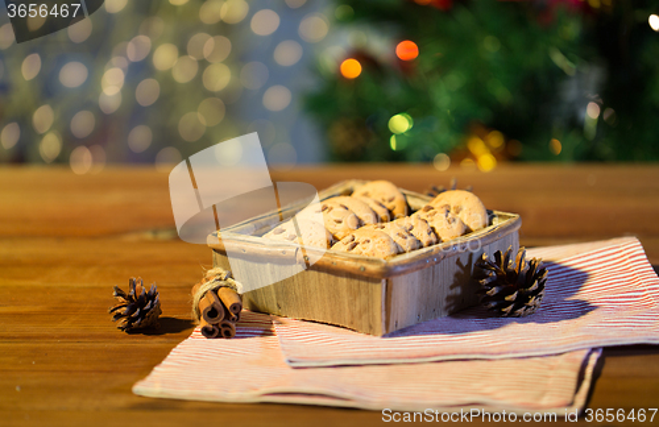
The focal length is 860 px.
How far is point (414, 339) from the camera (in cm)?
63.4
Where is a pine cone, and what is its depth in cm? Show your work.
Location: (512, 284)
Opposite edges: (476, 265), (542, 298)
Size in pixels = √((542 − 476)² + (298 − 265)²) = 74 px
Physical size ≈ 5.8 cm
Depth = focal length × physical size / size in pixels = 860 × 5.8 / 74 = 67.4 cm
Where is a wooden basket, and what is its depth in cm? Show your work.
Location: (367, 276)
Opposite edges: (214, 265), (517, 247)
Size in pixels = √((517 − 214)² + (265 − 247)²) = 304 px
Physical size ≈ 23.2 cm
Depth = focal length × physical size / size in pixels = 860 × 23.2 / 304 = 65.6 cm
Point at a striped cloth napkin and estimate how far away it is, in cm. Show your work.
Location: (410, 357)
Opposite edges: (137, 393), (655, 318)
Size in pixels = √((655 − 137)² + (393 − 318)²) = 523 px
Physical size ≈ 36.7 cm
Depth = focal length × physical size / size in pixels = 860 × 36.7 / 523 = 60.3 cm
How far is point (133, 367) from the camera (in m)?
0.617
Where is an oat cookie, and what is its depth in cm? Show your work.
Location: (368, 244)
Opposite edges: (335, 244), (398, 248)
Size in pixels = √((398 − 335)² + (248 − 244)²) = 63 px
Physical size ≈ 4.8 cm
Depth = focal length × physical size / size in pixels = 860 × 4.8 / 63 = 65.5 cm
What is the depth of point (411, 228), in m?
0.689
